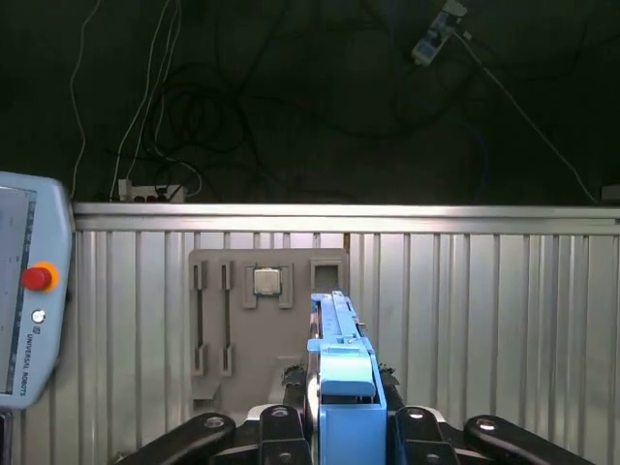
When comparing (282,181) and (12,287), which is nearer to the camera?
(12,287)

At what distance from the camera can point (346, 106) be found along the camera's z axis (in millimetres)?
1326

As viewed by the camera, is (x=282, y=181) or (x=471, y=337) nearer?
(x=471, y=337)

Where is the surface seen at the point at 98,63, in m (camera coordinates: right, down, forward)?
(-0.764, -0.627, 1.368)

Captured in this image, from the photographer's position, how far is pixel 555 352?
1.671 ft

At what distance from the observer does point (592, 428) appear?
51.1 centimetres

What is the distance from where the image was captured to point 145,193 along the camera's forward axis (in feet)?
4.363

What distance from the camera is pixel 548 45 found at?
131.2 cm

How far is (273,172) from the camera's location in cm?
134.2

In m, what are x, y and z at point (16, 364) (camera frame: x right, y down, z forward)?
(-0.372, 0.162, 0.481)

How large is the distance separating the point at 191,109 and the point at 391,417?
4.590 ft

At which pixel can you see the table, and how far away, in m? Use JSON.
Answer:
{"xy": [484, 320], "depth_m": 0.509}

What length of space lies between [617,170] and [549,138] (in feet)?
0.868

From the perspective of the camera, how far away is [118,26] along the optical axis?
136.0 centimetres

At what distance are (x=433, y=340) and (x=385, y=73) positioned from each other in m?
1.075

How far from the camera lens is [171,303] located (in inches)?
20.15

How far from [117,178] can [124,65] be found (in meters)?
0.407
